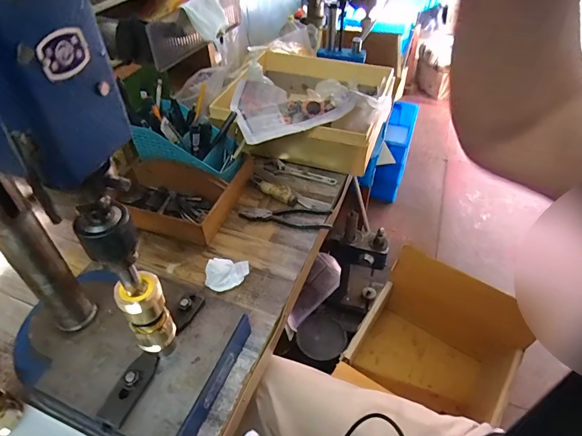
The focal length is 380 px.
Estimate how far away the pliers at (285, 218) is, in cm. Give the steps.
Edges: (238, 215), (327, 217)
Physical size across the line of sight ≈ 15.2 cm
Apparent size = √((327 − 238)² + (217 − 215)²) = 89 px
Distance = focal length × physical size / apparent size = 380 × 15.2 / 89 = 64.9 cm
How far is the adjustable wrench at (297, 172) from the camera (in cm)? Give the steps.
Edges: (264, 162), (334, 185)
Physical size across the line of sight ≈ 14.1 cm
Apparent size = √((334 − 264)² + (185 − 162)²) = 74 px
Distance = focal length × physical size / apparent size = 380 × 14.1 / 74 = 72.4 cm
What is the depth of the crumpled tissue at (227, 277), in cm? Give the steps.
Edges: (205, 271), (249, 271)
Physical size across the line of sight ≈ 6.5 cm
Apparent size = 249 − 205 = 44 px
Distance = focal length × physical size / apparent size = 380 × 6.5 / 44 = 56.1 cm
